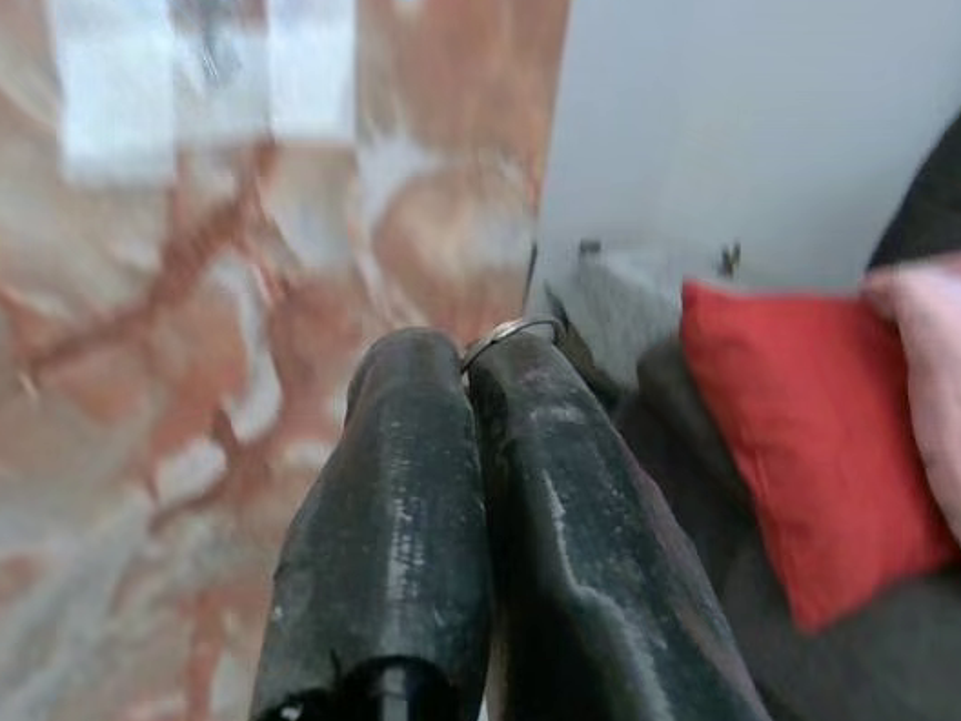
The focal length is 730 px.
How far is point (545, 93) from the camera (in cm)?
35.0
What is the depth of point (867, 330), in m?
0.799
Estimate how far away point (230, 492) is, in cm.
30.9
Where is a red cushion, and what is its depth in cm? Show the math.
Pixel: (789, 441)
Endpoints: (769, 293), (890, 582)
Span in the image = √((890 - 769)² + (582 - 293)²) = 313 px
Real span ≈ 34.7 cm
Distance = focal length · real span / span in the image = 730 · 34.7 / 313 = 80.9 cm
